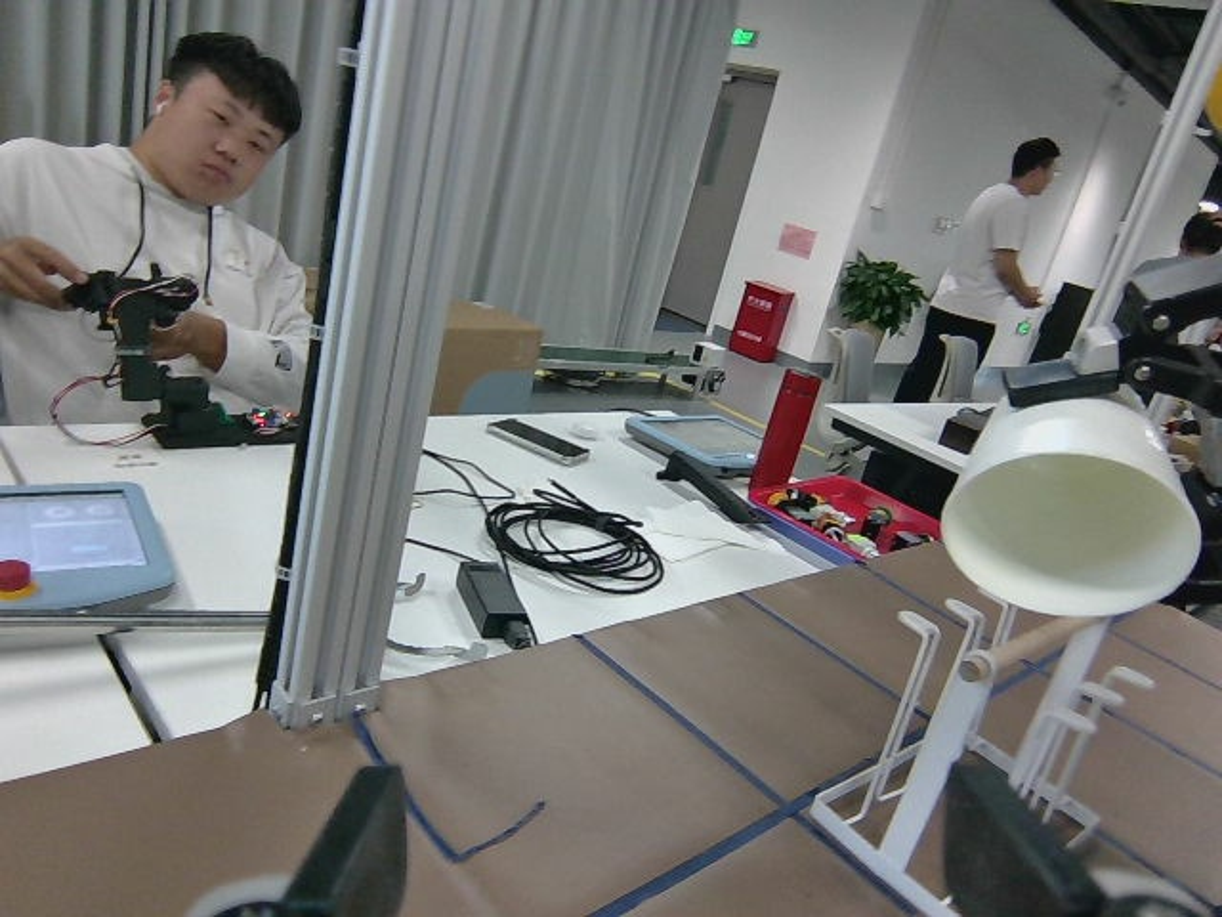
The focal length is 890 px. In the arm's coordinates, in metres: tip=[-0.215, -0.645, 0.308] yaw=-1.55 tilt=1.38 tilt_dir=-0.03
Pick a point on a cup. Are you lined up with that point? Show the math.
Cup: at (1070, 505)
Spot straight below the gripper: below the picture
Gap right in the picture ≈ 0.178 m
Gap up in the picture ≈ 0.214 m
Picture right, in the arm's axes = (cos(yaw), sin(yaw)) = (cos(-1.55), sin(-1.55)) = (0.021, -1.000)
Picture up, in the arm's axes = (-sin(yaw), cos(yaw)) = (1.000, 0.021)
Move = gap right * picture right + gap up * picture up = 0.178 * (0.021, -1.000) + 0.214 * (1.000, 0.021) = (0.218, -0.174) m
New position = tip + move = (-0.215, -0.645) + (0.218, -0.174) = (0.003, -0.819) m
Length of the move = sqrt(0.218^2 + (-0.174)^2) = 0.279 m
Lined up (within 0.02 m)? 0.279 >= 0.02, so no
